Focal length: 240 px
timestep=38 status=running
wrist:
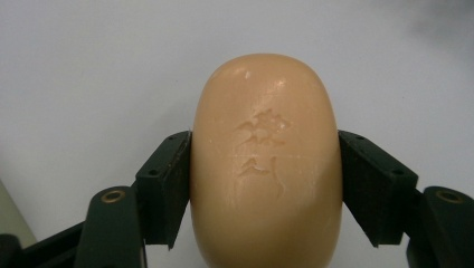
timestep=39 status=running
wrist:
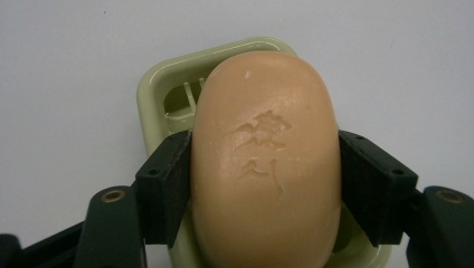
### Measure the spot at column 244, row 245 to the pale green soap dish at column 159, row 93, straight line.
85 mm

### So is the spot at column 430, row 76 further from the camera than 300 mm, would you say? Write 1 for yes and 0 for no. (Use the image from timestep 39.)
0

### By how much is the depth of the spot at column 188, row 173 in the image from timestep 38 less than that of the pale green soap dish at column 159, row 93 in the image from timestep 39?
36 mm

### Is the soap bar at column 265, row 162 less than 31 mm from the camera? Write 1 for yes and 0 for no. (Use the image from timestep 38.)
0

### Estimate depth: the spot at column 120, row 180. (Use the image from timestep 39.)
131 mm

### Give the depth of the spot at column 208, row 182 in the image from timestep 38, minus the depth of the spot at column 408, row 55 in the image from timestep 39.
-88 mm

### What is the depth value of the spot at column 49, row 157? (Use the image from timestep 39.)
137 mm

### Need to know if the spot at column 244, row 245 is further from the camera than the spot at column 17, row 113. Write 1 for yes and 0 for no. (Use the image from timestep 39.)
0

